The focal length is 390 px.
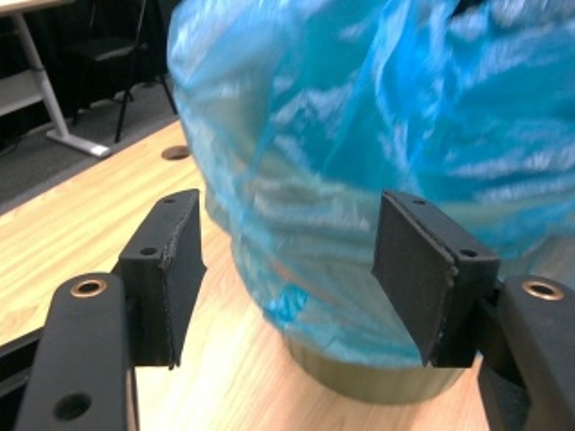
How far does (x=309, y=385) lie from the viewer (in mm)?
303

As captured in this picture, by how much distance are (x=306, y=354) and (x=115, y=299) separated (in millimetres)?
249

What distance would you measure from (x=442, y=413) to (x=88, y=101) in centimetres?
249.0

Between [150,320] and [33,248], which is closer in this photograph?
[150,320]

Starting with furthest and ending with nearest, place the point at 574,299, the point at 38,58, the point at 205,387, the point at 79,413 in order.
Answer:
the point at 38,58
the point at 205,387
the point at 574,299
the point at 79,413

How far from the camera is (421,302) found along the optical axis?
88 mm

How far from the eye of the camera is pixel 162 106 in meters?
2.30

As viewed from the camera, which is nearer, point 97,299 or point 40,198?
point 97,299

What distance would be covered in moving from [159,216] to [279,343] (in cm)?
26.6

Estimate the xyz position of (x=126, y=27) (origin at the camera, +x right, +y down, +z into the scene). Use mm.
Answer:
(-970, -1132, 2273)

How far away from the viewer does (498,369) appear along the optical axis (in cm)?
7.2

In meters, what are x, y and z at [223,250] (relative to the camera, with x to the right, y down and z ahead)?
(-0.070, 0.038, 0.422)

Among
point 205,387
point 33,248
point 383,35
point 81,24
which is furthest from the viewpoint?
point 81,24

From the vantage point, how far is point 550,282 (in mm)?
75

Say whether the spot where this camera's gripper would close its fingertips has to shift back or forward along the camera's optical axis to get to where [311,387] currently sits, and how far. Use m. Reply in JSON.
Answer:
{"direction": "forward", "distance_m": 0.190}

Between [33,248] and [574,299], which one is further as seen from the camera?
[33,248]

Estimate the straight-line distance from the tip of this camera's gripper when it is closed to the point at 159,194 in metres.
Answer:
0.43

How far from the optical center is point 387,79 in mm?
145

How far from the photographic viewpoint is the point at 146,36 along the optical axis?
6.833ft

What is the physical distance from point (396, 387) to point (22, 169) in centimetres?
207.4

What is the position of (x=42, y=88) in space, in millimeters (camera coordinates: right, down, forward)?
(-1221, -631, 1845)

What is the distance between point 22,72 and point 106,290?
2344 mm

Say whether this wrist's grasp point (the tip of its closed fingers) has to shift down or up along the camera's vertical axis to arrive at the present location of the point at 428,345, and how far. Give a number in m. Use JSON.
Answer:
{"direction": "down", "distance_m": 0.026}

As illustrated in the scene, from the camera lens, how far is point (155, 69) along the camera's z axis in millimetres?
2383

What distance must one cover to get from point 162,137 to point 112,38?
5.434 ft

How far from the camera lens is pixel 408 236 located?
94 millimetres

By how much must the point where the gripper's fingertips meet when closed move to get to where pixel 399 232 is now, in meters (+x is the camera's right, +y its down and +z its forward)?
(0.026, 0.002, -0.014)
